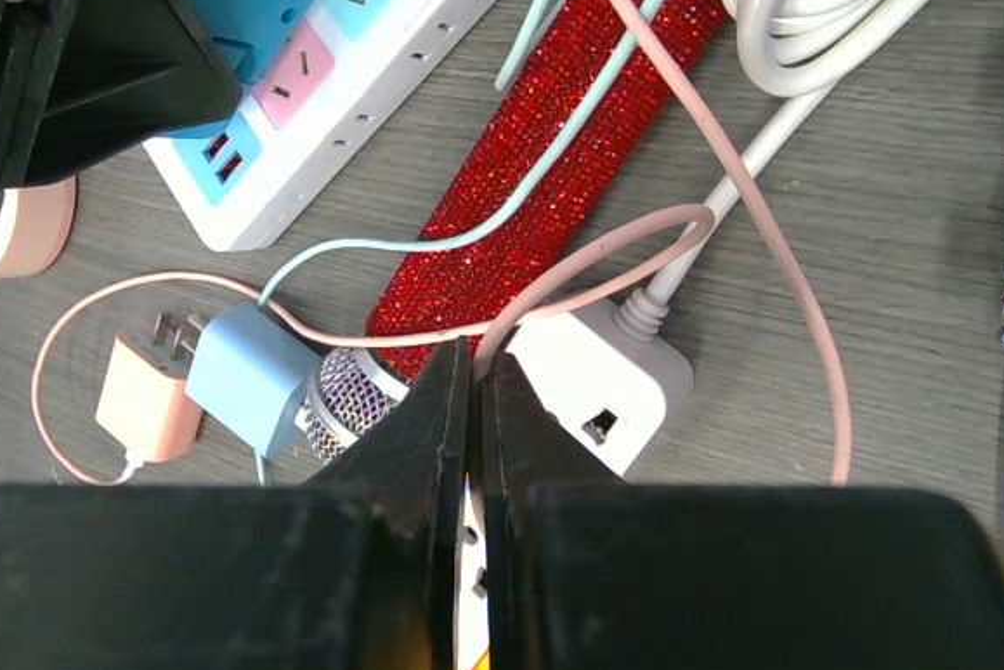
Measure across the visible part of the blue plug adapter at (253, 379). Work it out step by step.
Physical span ≈ 4.2 cm
Endpoints: (220, 421), (290, 334)
Apparent span = √((290 − 220)² + (421 − 334)²) = 112 px
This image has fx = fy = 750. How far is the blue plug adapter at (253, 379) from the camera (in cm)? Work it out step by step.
Depth = focal length × physical span ÷ apparent span = 750 × 4.2 ÷ 112 = 28.1 cm
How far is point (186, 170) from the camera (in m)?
0.28
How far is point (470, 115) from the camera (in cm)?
25.5
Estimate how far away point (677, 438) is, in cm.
23.5
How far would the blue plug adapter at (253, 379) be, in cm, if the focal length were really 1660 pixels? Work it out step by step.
Depth = focal length × physical span ÷ apparent span = 1660 × 4.2 ÷ 112 = 62.2 cm
